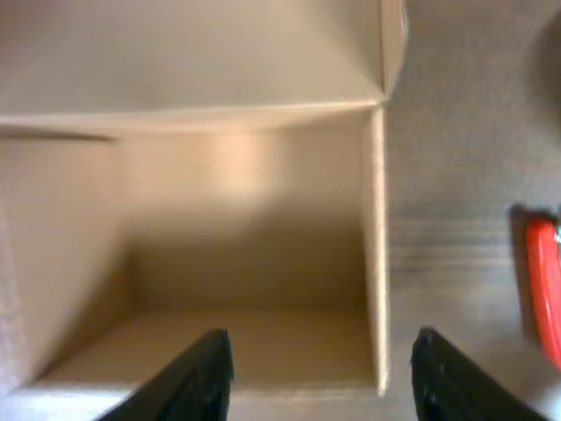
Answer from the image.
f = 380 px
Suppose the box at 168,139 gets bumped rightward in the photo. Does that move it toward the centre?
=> Yes.
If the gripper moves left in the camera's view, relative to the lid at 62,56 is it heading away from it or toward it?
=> Toward it.
